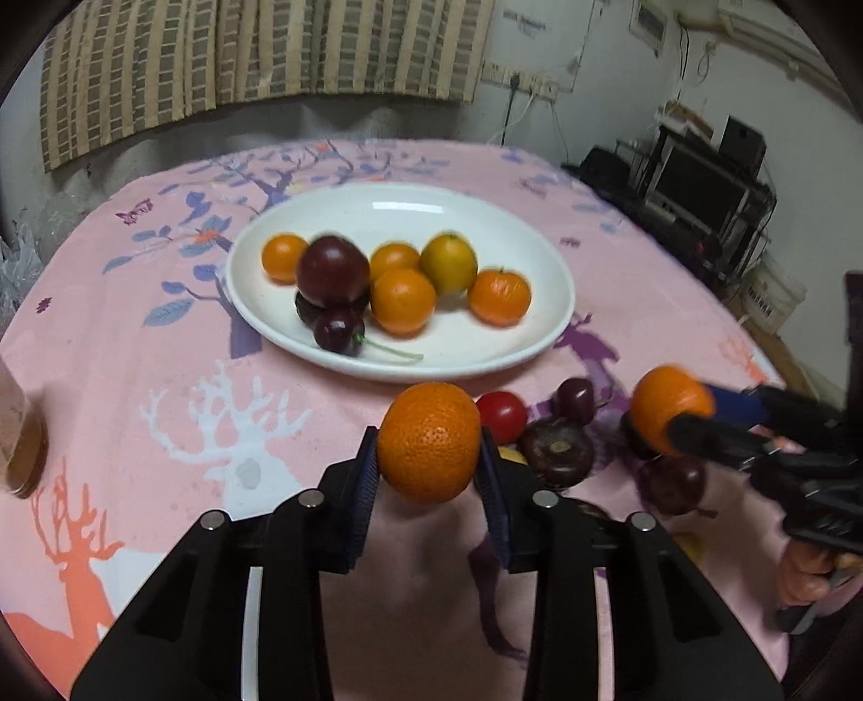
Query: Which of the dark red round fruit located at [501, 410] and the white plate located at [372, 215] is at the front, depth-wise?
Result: In this photo, of the dark red round fruit located at [501, 410] and the white plate located at [372, 215], the one closer to the camera is the dark red round fruit.
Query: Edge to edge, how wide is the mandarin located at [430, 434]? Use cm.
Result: For the mandarin located at [430, 434], the width is 3.3 cm.
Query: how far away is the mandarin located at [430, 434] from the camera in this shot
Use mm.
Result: Relative to the camera, the mandarin located at [430, 434] sits at a depth of 98 mm.
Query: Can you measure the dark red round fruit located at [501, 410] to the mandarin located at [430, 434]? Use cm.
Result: The segment joining the dark red round fruit located at [501, 410] and the mandarin located at [430, 434] has a length of 6.6 cm.
